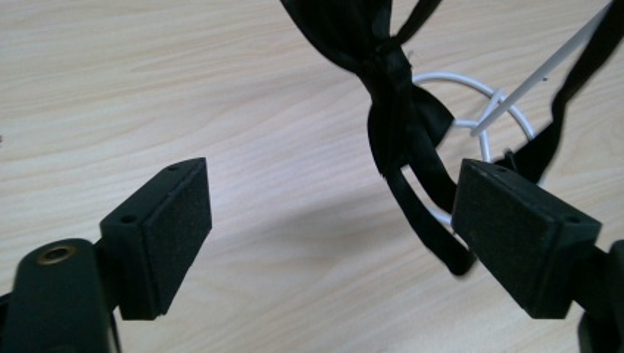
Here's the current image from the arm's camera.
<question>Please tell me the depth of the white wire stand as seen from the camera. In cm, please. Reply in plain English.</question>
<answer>The white wire stand sits about 26.8 cm away.</answer>
